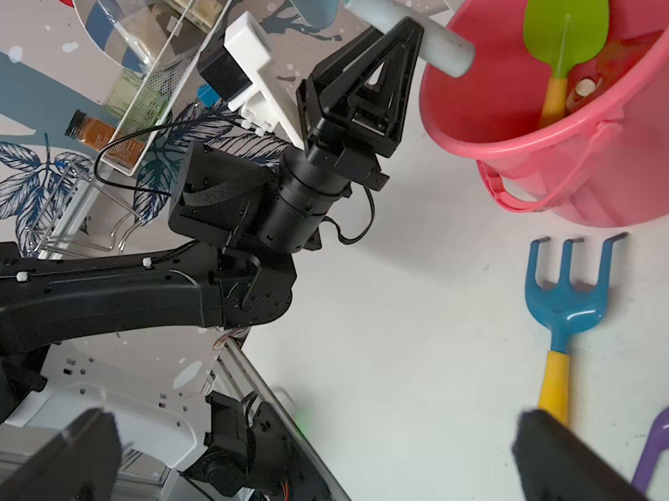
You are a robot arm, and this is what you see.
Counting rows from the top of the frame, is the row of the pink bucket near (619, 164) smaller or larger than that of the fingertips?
Smaller.
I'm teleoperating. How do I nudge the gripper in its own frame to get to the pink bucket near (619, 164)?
214 mm right, 23 mm down and 209 mm forward.
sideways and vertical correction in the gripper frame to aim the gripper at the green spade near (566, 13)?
228 mm right and 61 mm up.
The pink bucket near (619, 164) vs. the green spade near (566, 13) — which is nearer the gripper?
The pink bucket.
